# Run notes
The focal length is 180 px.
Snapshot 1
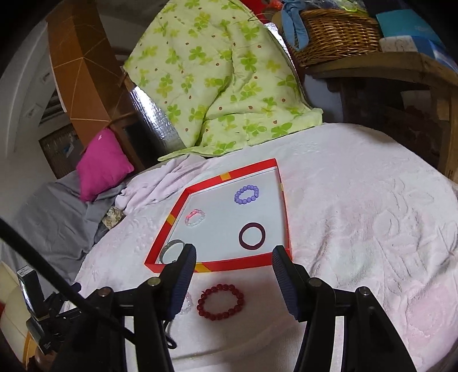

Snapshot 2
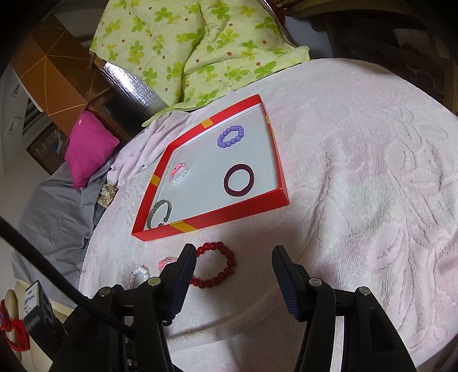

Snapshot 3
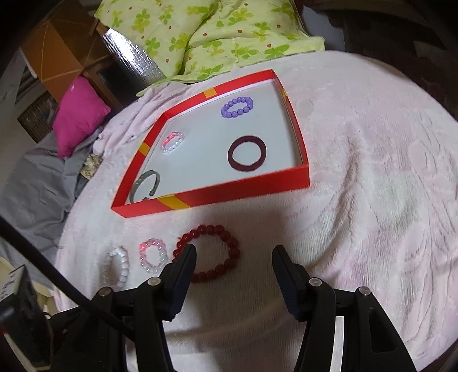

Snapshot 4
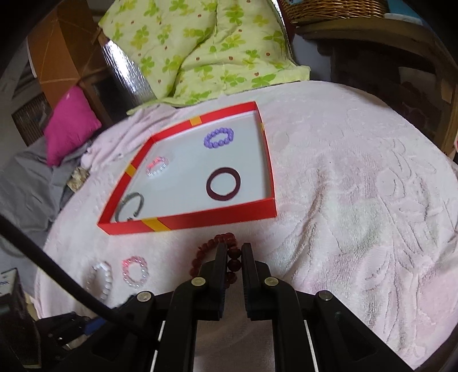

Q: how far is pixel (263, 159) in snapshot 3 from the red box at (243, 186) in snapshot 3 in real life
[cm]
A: 4.9 centimeters
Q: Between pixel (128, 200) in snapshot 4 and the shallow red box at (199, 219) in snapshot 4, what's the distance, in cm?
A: 18.0 centimeters
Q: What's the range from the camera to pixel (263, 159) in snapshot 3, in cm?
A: 18.0 centimeters
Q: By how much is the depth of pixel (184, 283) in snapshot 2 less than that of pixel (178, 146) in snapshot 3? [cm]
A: 18.3 centimeters
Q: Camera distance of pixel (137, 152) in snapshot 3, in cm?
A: 28.6 centimeters
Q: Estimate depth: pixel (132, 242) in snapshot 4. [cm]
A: 21.4 centimeters
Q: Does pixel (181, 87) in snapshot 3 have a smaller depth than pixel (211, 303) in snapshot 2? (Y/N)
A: N
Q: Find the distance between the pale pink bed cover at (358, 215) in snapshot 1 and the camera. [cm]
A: 22.7 centimeters
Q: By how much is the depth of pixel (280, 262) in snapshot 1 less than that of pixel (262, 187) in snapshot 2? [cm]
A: 11.2 centimeters
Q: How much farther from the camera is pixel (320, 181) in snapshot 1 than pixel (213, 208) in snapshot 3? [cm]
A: 14.9 centimeters
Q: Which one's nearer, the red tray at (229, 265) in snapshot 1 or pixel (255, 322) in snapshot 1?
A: pixel (255, 322) in snapshot 1
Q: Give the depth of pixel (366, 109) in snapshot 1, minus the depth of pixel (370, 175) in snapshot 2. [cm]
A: 55.3 centimeters
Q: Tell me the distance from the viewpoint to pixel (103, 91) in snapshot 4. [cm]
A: 67.2 centimeters
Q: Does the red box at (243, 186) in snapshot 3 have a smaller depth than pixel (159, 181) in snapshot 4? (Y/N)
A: Y
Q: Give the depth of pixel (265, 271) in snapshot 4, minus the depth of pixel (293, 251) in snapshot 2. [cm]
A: -6.3 centimeters
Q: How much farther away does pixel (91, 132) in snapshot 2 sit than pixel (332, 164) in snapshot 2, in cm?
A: 47.2 centimeters
